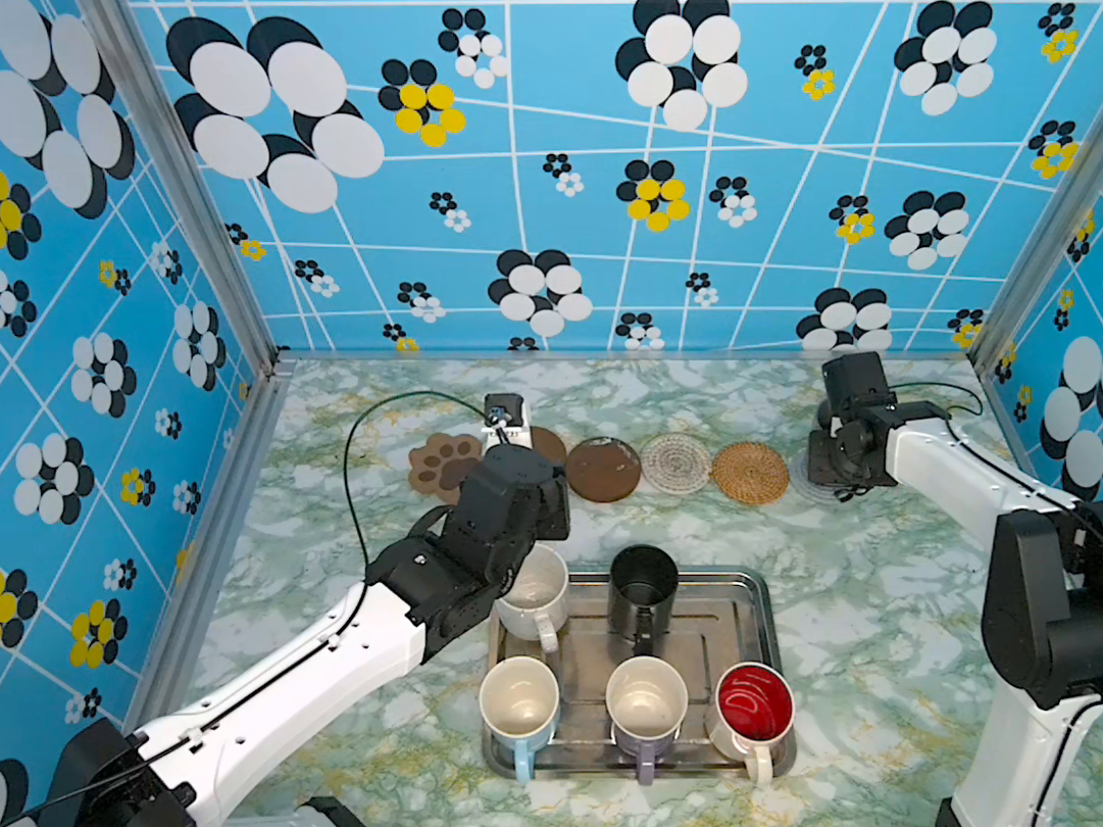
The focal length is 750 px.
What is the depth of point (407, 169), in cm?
101.8
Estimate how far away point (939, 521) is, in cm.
103.1
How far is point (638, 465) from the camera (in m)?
1.085
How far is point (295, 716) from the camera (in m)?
0.464
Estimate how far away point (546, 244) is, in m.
1.116
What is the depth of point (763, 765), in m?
0.776
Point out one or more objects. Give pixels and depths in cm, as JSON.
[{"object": "black metal mug", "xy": [644, 579], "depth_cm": 91.8}, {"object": "tan rattan round coaster", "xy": [749, 473], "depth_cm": 108.0}, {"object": "white mug blue handle", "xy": [519, 698], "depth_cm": 86.1}, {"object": "multicolour woven round coaster", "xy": [673, 465], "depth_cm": 108.5}, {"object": "dark brown round wooden coaster", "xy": [547, 445], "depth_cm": 111.2}, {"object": "white ceramic mug", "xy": [541, 592], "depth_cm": 95.0}]
